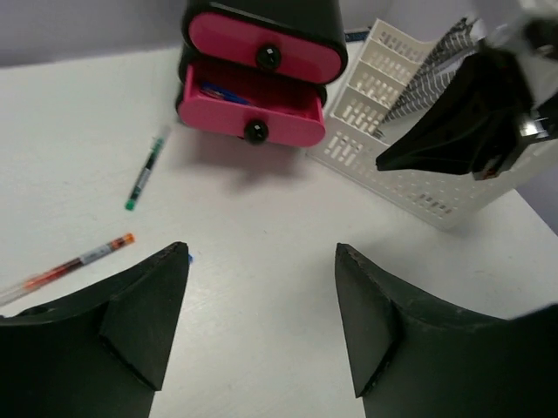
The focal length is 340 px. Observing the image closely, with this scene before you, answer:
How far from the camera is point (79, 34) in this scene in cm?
48.7

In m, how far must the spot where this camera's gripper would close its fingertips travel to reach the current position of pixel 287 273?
0.29

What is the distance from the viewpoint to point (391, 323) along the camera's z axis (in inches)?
3.07

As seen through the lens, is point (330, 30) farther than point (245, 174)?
No

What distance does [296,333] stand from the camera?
15.77 inches

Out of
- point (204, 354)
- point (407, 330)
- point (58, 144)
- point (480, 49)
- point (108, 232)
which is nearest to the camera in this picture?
point (407, 330)

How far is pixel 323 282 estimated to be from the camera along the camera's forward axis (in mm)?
443

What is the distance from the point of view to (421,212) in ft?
1.77

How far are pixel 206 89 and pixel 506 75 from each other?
1.051ft

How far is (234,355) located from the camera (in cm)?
36.9

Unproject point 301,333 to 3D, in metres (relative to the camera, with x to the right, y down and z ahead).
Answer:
(0.034, 0.143, 0.402)

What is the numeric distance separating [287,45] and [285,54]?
11 millimetres

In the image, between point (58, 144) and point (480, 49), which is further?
point (58, 144)

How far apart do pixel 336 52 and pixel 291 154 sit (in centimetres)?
17.5

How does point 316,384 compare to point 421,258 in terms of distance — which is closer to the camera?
point 316,384

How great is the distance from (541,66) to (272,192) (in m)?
0.33

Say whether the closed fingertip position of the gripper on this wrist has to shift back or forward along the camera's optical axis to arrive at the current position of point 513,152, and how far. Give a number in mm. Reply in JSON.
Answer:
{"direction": "forward", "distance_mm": 103}

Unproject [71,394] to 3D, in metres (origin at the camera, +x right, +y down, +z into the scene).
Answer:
(-0.041, 0.037, 0.069)

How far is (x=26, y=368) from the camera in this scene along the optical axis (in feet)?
0.18

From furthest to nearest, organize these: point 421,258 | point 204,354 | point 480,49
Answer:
point 421,258, point 204,354, point 480,49

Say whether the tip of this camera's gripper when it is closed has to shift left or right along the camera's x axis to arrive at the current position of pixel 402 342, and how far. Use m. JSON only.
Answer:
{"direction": "right", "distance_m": 0.033}

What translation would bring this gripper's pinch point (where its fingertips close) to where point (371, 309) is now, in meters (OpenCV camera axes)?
(0.033, 0.010, -0.056)

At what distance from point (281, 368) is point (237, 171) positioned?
263 millimetres

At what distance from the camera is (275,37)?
0.38m

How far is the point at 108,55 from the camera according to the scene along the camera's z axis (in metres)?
0.53

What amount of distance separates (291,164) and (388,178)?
5.83 inches

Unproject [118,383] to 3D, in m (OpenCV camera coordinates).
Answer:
(-0.039, 0.043, 0.085)
